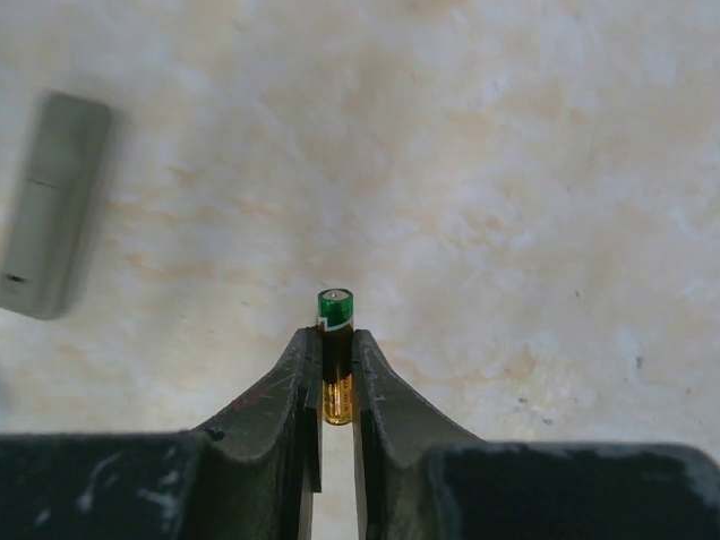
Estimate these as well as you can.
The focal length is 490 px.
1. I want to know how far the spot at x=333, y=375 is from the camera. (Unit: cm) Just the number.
12.6
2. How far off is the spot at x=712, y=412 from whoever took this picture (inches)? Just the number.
9.4
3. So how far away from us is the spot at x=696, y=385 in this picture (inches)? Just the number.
9.5
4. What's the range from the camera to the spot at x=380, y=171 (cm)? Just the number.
26.9
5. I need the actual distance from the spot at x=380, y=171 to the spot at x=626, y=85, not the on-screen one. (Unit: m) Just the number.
0.133
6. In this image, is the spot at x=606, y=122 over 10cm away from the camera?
Yes.
